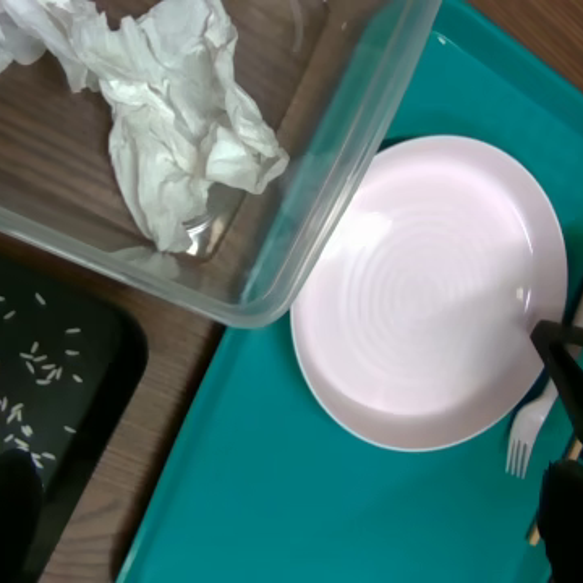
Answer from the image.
What distance along the pointing axis separates the jaws from the white plate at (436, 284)? Answer: 22.5 cm.
What side-to-side motion aligns the claw with the white fork? Answer: Right by 16.4 cm.
to reach the white plate do the jaws go right? Answer: Yes.
remaining TCP advance to the white fork? Answer: 21.7 cm.
